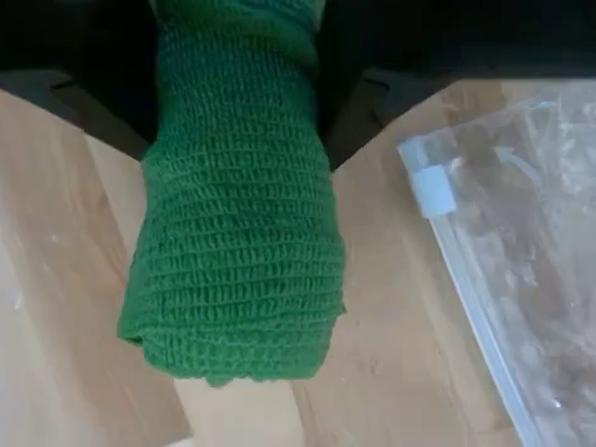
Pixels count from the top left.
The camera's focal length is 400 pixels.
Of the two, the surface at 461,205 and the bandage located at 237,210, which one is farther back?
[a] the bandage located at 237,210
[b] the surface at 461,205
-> [b]
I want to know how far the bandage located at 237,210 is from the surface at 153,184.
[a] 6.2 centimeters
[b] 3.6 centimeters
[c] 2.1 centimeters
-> [c]
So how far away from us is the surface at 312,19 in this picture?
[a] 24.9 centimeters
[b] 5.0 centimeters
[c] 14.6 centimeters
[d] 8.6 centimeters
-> [d]
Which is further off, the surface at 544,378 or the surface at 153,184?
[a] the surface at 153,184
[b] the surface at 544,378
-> [b]
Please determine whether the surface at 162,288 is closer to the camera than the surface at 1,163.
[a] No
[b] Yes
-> [b]
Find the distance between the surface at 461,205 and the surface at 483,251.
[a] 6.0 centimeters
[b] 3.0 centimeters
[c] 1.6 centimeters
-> [c]
